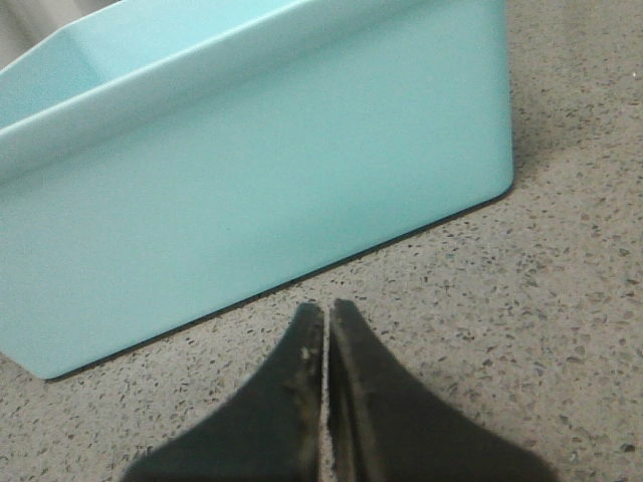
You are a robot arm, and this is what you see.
[request] Please identify which of the point at (274, 244) and the point at (21, 42) is nearest the camera. Return JSON.
[reply] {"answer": "point at (274, 244)"}
[request] Given the point at (454, 167) and the point at (534, 391), return the one farther from the camera. Return JSON.
[reply] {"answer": "point at (454, 167)"}
[request] For this image, is the camera closer to the point at (62, 286) or not, when compared with the point at (276, 39)? Return JSON.
[reply] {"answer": false}
[request] How far does the point at (454, 167) sit from the point at (62, 286) in meters? Return JSON.
[reply] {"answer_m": 0.152}
